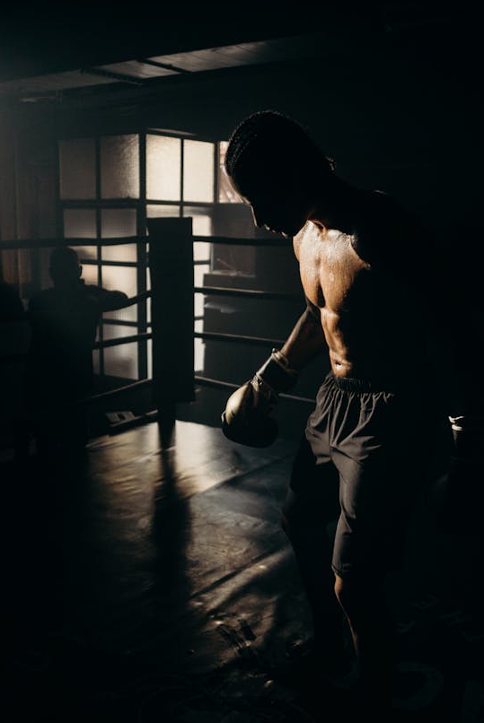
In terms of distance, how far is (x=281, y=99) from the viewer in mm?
7204

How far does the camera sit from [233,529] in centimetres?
312

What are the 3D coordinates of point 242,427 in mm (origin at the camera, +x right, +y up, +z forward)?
(3, -209, 2214)

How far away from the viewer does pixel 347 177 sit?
638 centimetres

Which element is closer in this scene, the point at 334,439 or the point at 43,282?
the point at 334,439

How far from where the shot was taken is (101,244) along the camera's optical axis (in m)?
4.00

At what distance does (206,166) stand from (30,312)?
499cm

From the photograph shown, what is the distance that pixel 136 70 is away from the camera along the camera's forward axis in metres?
6.17

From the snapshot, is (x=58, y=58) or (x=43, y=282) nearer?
(x=58, y=58)

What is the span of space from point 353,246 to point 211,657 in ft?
4.35

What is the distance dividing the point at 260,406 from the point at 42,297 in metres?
2.10

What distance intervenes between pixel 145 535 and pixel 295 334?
4.46 feet

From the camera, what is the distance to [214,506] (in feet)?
11.1

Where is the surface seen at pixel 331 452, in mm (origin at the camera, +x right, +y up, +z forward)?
(234, -237, 1819)

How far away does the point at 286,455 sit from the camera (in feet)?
13.7

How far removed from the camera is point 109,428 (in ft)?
14.8

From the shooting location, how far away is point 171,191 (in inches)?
306

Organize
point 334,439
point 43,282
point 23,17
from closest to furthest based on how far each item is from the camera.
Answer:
point 334,439 < point 23,17 < point 43,282

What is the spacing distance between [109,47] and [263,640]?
2.64m

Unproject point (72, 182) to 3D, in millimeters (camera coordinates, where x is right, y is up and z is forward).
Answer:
(-1967, 2076, 8011)

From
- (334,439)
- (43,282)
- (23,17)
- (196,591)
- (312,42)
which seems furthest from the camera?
(43,282)

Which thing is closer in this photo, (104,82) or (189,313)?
(189,313)

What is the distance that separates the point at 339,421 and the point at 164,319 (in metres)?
2.72
